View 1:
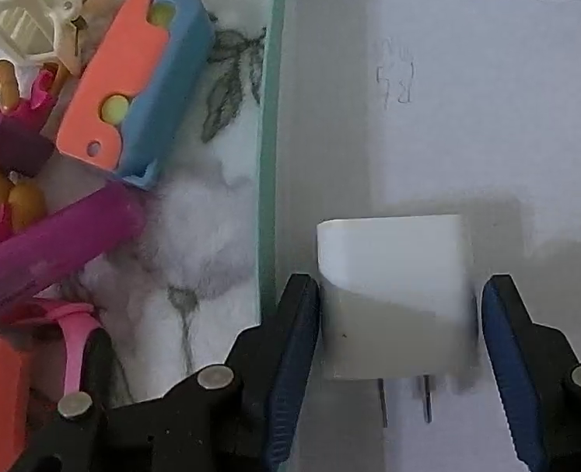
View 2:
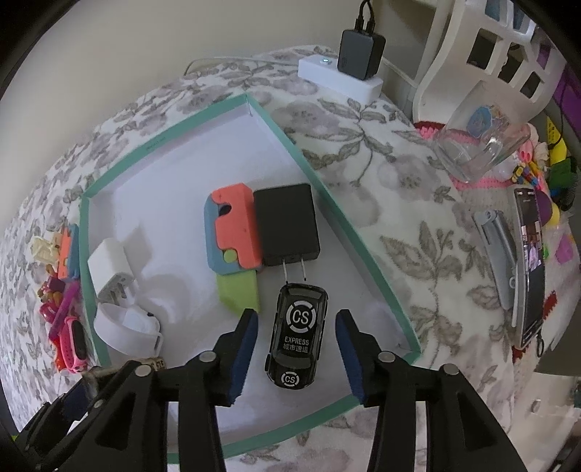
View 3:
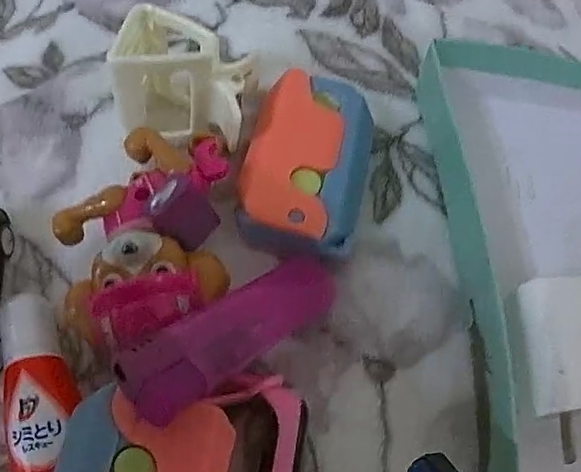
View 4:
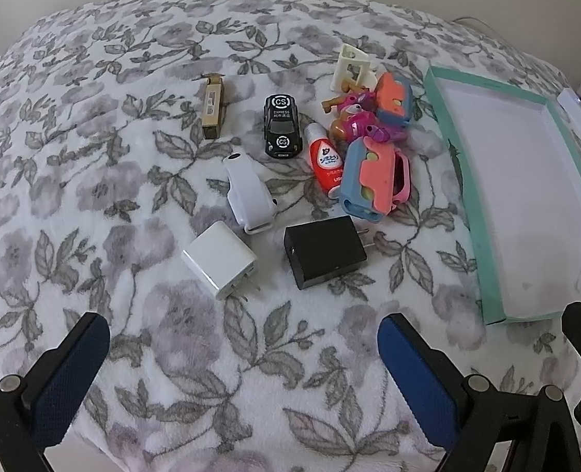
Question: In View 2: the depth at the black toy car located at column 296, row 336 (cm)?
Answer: 12.7 centimetres.

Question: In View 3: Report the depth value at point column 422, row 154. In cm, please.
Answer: 20.4 centimetres.

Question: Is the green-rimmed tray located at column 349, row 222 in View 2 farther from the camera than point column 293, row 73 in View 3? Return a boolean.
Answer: False

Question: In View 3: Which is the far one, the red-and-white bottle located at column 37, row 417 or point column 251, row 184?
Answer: Point column 251, row 184.

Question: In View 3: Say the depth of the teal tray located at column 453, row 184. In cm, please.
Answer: 17.8 centimetres.

